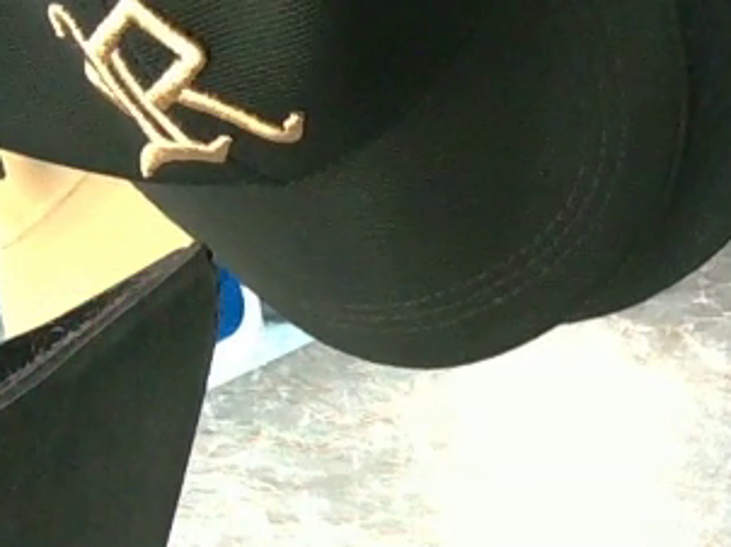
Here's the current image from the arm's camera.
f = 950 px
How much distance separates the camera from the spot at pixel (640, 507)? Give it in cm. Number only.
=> 33.1
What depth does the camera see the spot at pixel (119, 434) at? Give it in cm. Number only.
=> 11.8
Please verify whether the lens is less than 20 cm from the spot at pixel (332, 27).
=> yes
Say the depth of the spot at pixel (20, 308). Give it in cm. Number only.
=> 42.6
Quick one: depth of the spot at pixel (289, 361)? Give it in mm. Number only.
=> 417
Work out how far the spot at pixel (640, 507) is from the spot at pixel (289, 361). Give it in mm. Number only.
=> 160
